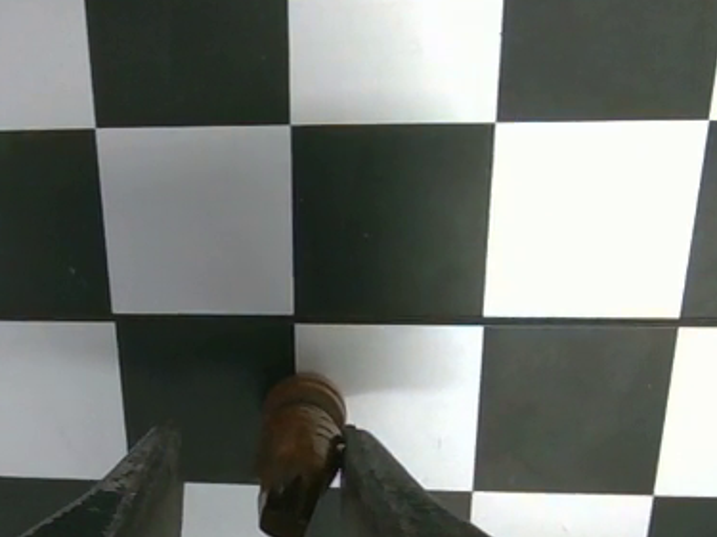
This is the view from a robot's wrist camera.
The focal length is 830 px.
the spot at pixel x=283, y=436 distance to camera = 5.5 inches
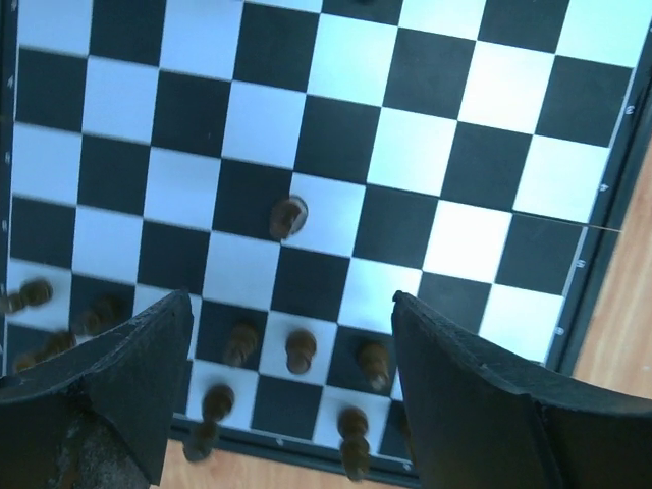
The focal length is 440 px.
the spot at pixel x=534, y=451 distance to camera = 2.5 inches
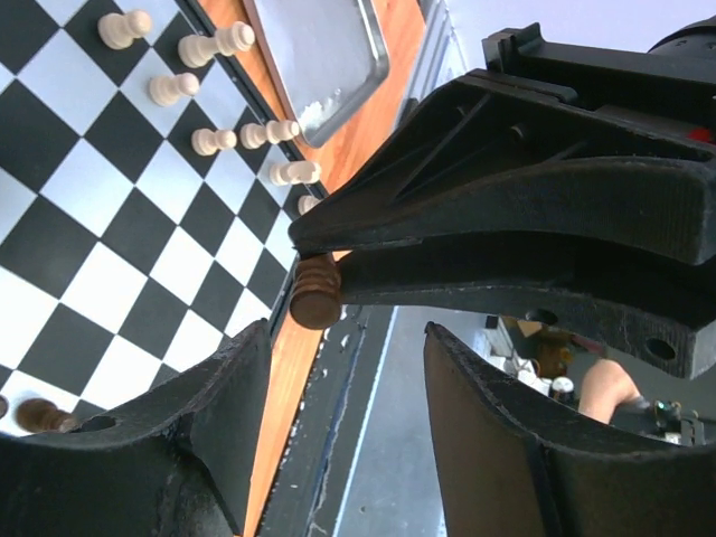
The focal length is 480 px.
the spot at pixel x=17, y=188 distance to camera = 8.3 inches
